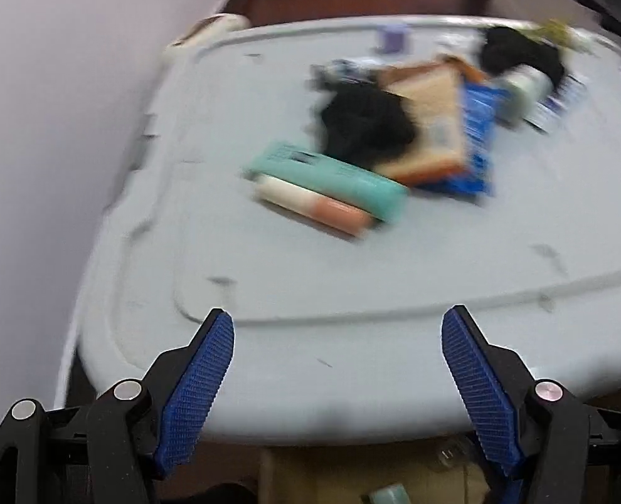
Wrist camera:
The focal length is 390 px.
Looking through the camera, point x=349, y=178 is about ten inches away.
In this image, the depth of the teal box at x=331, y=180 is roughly eleven inches.
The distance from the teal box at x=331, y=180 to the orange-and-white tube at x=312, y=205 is one inch.
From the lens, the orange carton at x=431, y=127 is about eleven inches away.
